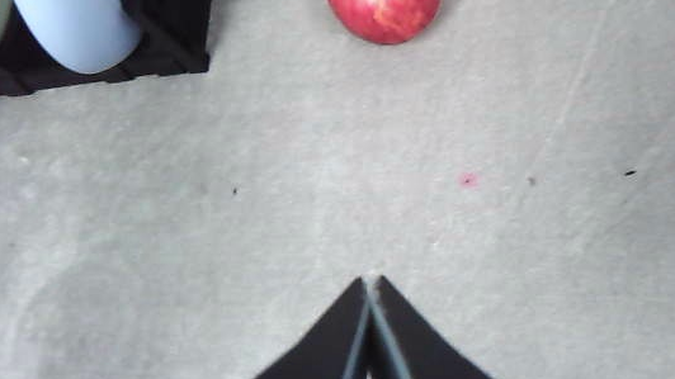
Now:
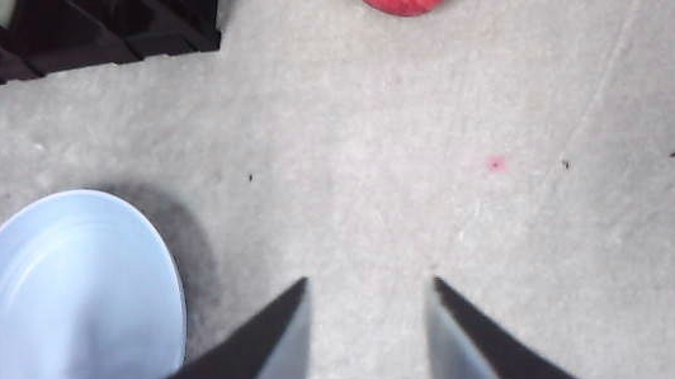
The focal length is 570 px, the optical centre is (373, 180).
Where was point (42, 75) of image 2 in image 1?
[31, 92]
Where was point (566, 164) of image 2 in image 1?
[532, 181]
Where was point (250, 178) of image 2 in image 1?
[234, 191]
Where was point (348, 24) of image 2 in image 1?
[332, 51]
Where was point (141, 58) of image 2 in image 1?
[131, 78]
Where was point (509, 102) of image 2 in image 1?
[480, 124]
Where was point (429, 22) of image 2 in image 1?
[407, 50]
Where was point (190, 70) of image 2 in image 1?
[179, 90]
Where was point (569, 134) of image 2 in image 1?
[534, 154]
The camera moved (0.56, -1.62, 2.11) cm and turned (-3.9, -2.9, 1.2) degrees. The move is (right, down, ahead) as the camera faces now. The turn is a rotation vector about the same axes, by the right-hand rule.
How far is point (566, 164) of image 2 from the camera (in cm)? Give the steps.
Same point in image 1: (532, 181)
Lens distortion: small
Without the rotation = (532, 181) rotated by (3.9, 2.9, -1.2) degrees = (564, 138)
Parallax in y = 138 - 164 = -26 px
Pixels from centre = 138 - 180 = -42 px
Depth = (focal length * move down - pixels from centre * move ahead) / parallax = (570 * (-1.62) - (-42) * 2.11) / (-26) = (-923.4 - (-88.62)) / (-26) = -834.78 / (-26) = 32.1 cm
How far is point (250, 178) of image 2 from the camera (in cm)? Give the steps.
Same point in image 1: (234, 191)
Lens distortion: small
Without the rotation = (234, 191) rotated by (3.9, 2.9, -1.2) degrees = (264, 155)
Parallax in y = 155 - 178 = -23 px
Pixels from centre = 155 - 180 = -25 px
Depth = (focal length * move down - pixels from centre * move ahead) / parallax = (570 * (-1.62) - (-25) * 2.11) / (-23) = (-923.4 - (-52.75)) / (-23) = -870.65 / (-23) = 37.9 cm
